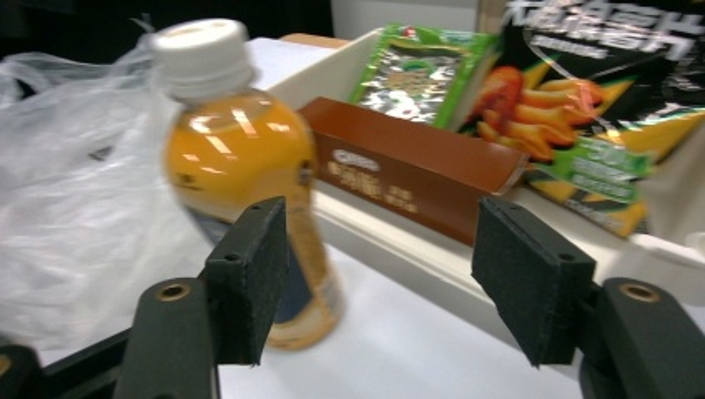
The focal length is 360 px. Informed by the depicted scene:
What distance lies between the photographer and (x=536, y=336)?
77mm

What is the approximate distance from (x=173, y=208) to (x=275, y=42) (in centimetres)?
50.4

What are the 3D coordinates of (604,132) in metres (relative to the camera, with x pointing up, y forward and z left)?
(0.040, 0.209, -0.148)

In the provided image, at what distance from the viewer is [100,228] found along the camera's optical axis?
0.718 ft

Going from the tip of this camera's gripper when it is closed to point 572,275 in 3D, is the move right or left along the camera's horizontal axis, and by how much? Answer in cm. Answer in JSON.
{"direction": "right", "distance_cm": 3.4}

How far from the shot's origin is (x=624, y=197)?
210mm

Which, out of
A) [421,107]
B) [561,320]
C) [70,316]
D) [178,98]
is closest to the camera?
[561,320]

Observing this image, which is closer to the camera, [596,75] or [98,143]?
[596,75]

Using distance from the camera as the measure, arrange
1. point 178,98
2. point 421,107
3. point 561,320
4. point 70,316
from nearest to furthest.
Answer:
1. point 561,320
2. point 178,98
3. point 70,316
4. point 421,107

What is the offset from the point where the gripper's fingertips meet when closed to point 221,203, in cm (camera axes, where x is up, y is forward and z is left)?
(0.7, 1.6, 5.5)

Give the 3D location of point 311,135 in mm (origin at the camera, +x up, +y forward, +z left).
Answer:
(51, 283, 31)

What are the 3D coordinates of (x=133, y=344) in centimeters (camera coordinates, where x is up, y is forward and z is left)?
(-2.2, 5.4, 3.3)

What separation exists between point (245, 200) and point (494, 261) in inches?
3.33

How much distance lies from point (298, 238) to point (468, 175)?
11.5 centimetres

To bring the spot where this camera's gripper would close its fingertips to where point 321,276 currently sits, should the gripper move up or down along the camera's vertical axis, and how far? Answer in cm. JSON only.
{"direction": "down", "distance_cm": 3.1}

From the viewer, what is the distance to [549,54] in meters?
0.227

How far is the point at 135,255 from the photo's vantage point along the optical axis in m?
0.224

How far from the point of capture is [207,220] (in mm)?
134

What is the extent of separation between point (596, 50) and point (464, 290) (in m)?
0.162

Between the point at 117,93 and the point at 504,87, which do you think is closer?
the point at 504,87

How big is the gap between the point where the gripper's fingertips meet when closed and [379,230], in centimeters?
15.4

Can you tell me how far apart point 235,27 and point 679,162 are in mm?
307

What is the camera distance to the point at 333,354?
7.87 inches

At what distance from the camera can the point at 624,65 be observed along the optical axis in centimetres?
20.6

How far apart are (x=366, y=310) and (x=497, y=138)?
0.151m

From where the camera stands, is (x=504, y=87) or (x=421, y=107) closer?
(x=504, y=87)

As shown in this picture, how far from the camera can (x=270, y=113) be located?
0.430ft
